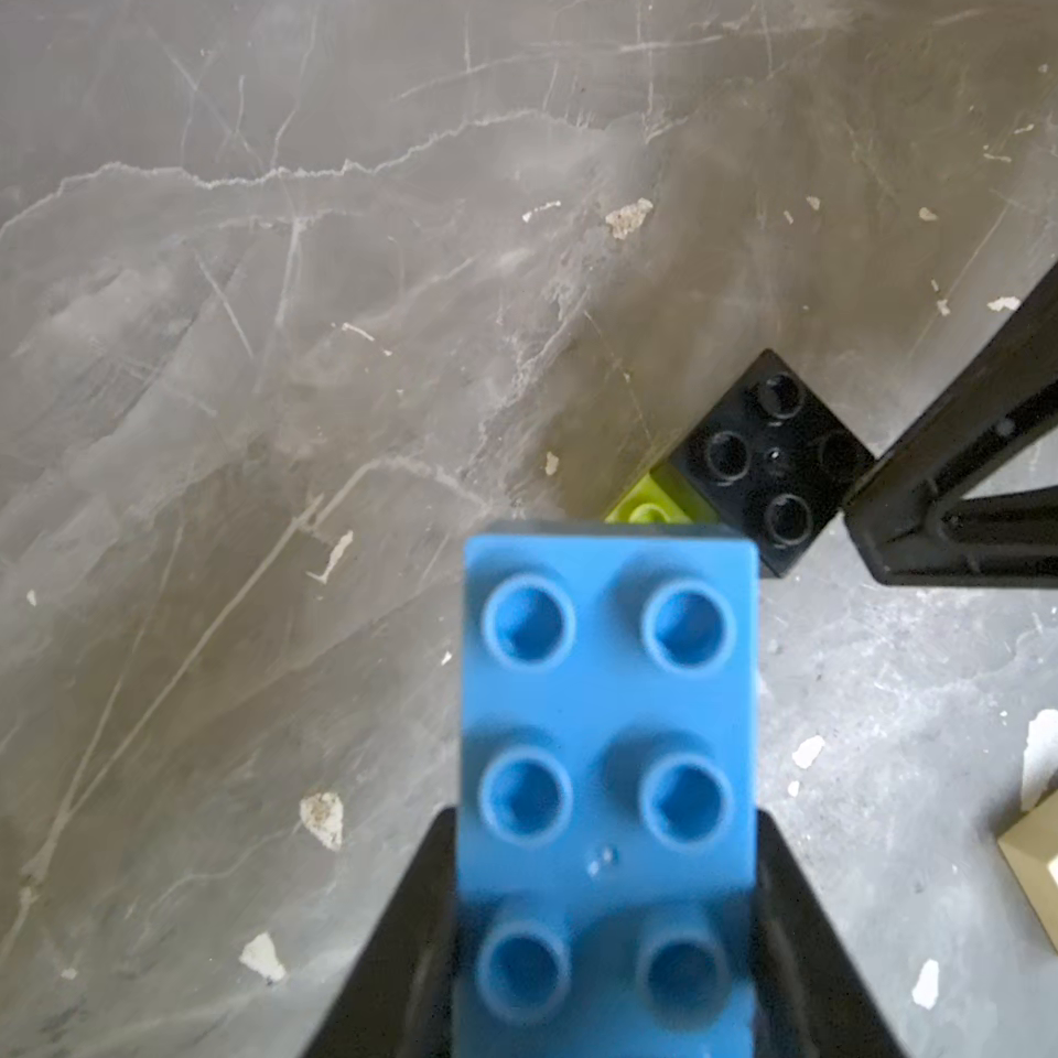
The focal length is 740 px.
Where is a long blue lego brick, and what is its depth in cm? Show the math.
Location: (607, 819)
Edges: (459, 819), (755, 822)
Span in the image = √((755 − 459)² + (822 − 819)²) = 296 px
Physical span ≈ 3.1 cm
Distance = focal length × physical span / span in the image = 740 × 3.1 / 296 = 7.8 cm
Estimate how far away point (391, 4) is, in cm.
21.9
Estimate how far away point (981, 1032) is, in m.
0.18
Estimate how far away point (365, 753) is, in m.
0.18
